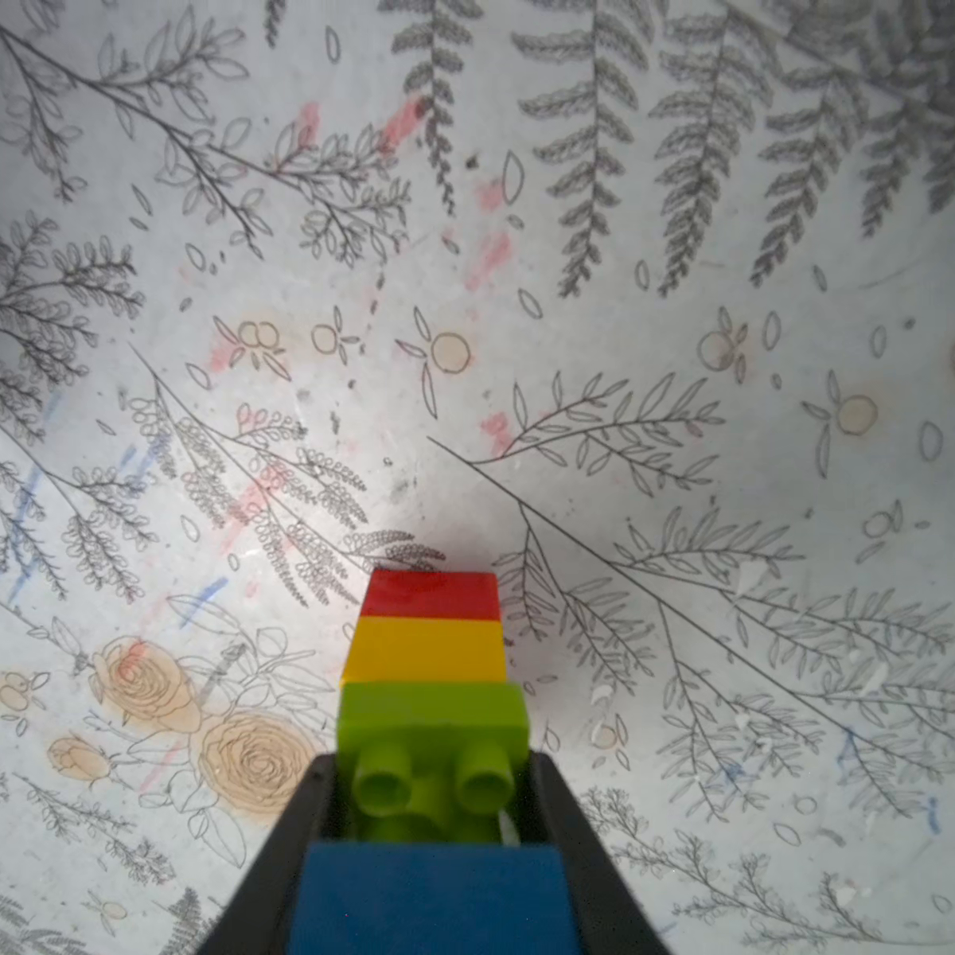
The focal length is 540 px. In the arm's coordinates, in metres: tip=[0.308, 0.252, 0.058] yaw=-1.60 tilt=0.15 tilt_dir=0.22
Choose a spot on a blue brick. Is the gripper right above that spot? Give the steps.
Blue brick: pixel (431, 897)
Spot straight below the gripper: (433, 782)
Offset right in the image ≈ 0.001 m
Offset up in the image ≈ 0.013 m, after correcting for the viewing angle (in raw pixels, the point is below the landing spot)
Image right, in the arm's axes = (cos(yaw), sin(yaw)) = (cos(-1.60), sin(-1.60)) = (-0.029, -1.000)
Image up, in the arm's axes = (-sin(yaw), cos(yaw)) = (1.000, -0.029)
Move = offset right × image right + offset up × image up = 0.001 × (-0.029, -1.000) + 0.013 × (1.000, -0.029) = (0.013, -0.001) m
Goal = tip + move = (0.308, 0.252) + (0.013, -0.001) = (0.321, 0.251) m
Length of the move = √(0.013² + (-0.001)²) = 0.013 m
Lined up (within 0.02 m)? 0.013 < 0.02, so yes
